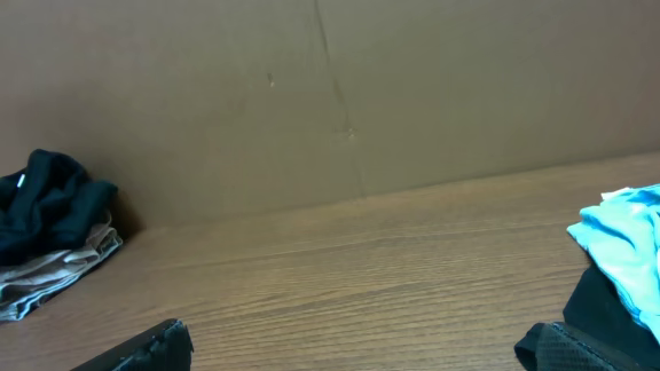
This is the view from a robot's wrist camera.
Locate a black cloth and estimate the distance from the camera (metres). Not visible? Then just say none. 606,309, 0.290 m
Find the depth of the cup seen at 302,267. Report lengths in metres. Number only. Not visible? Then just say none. none
